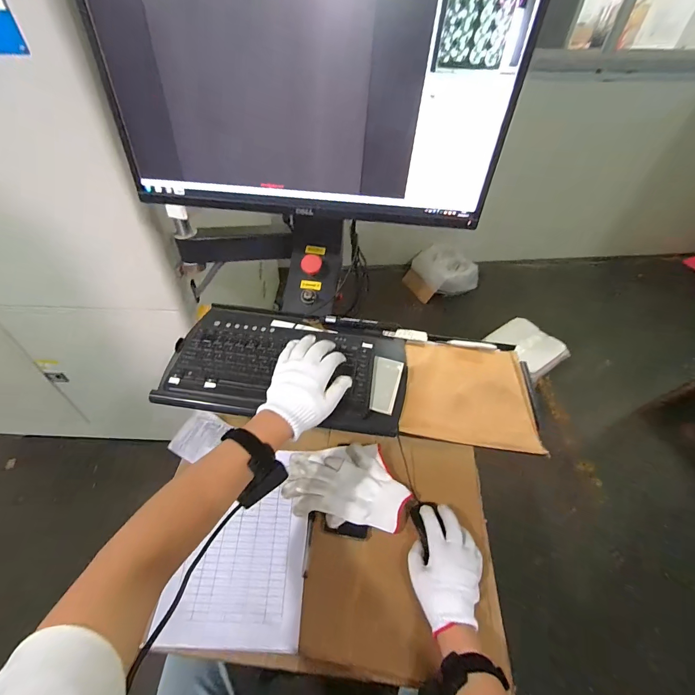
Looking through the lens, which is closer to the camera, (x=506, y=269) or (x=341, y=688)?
(x=341, y=688)

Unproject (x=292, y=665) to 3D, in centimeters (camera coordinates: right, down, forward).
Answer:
(-7.6, 43.5, 46.0)

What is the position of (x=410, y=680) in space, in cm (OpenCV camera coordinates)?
(8.2, 43.5, 44.4)

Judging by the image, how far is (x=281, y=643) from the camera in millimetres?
466

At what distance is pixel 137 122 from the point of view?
0.501 meters

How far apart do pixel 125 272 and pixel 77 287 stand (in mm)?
138

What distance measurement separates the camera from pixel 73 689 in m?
0.204

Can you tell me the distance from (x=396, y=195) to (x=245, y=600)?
0.653 meters

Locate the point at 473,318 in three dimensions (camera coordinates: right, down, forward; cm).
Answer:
(74.1, -17.1, 211.2)

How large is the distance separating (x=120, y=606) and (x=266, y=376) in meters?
0.330

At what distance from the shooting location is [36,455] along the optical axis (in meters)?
1.207

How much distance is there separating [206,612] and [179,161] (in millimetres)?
671

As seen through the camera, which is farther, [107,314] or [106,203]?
[107,314]

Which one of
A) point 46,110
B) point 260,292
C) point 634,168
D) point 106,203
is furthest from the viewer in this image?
point 634,168

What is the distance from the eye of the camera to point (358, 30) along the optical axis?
42.7 centimetres

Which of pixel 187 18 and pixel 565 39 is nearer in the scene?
pixel 187 18

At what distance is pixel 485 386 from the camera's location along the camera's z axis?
1.881 feet

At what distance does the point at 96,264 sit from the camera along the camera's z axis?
1.016m

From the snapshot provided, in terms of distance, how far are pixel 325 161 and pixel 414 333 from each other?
1.047 ft

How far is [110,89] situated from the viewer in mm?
479

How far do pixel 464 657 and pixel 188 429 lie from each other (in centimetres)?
56.1

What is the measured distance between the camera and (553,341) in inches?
55.76

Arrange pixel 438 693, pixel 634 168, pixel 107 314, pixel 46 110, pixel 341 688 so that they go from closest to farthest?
pixel 438 693 < pixel 341 688 < pixel 46 110 < pixel 107 314 < pixel 634 168
